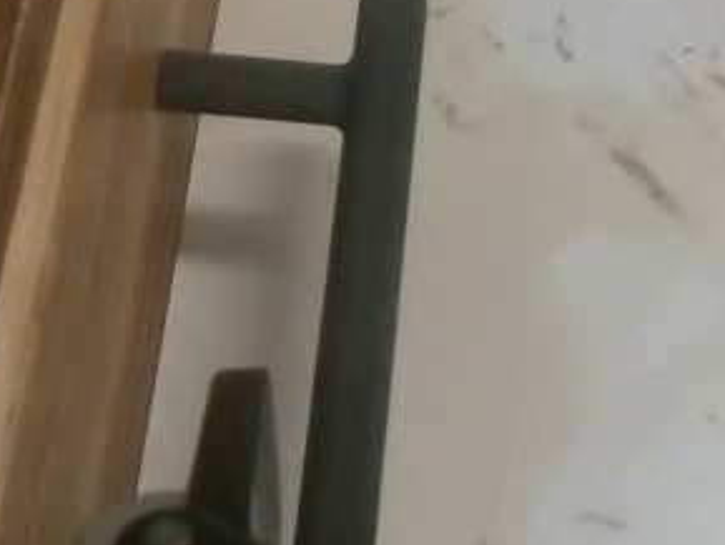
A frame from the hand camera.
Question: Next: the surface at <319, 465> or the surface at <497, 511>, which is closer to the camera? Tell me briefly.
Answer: The surface at <319, 465>.

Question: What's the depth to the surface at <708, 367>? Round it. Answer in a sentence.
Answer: The surface at <708, 367> sits about 0.36 meters away.

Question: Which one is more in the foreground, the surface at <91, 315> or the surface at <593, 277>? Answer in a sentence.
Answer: The surface at <91, 315> sits closer.

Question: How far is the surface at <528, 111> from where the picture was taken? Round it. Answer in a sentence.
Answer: I'd estimate 0.38 meters.

